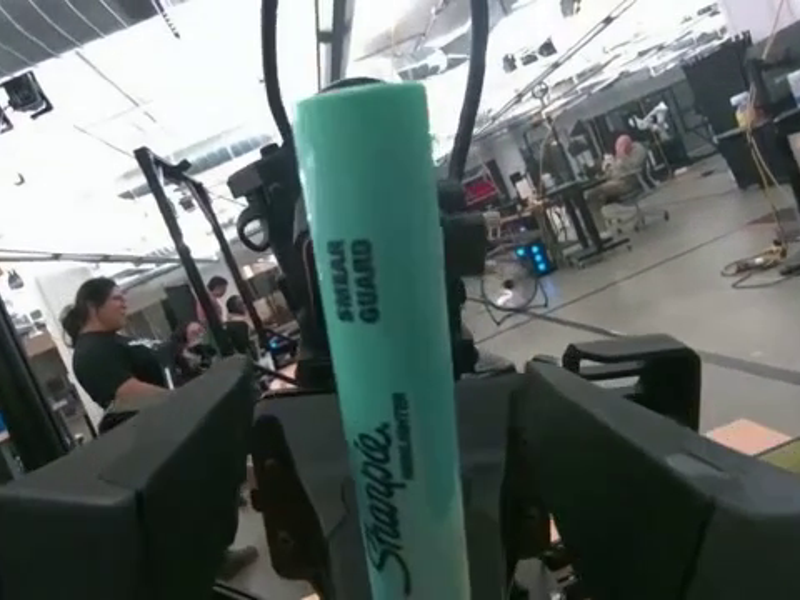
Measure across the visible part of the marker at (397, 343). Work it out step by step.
Physical span: about 1.9 cm
Endpoints: (332, 352), (448, 337)
Apparent span = sqrt((448 - 332)^2 + (352 - 337)^2) = 117 px
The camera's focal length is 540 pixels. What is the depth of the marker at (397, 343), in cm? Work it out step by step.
Depth = focal length * physical span / apparent span = 540 * 1.9 / 117 = 8.8 cm
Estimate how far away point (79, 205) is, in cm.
421.2
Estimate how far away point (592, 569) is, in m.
0.081
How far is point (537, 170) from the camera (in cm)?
535.8
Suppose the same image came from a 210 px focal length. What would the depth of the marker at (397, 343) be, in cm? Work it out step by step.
Depth = focal length * physical span / apparent span = 210 * 1.9 / 117 = 3.4 cm
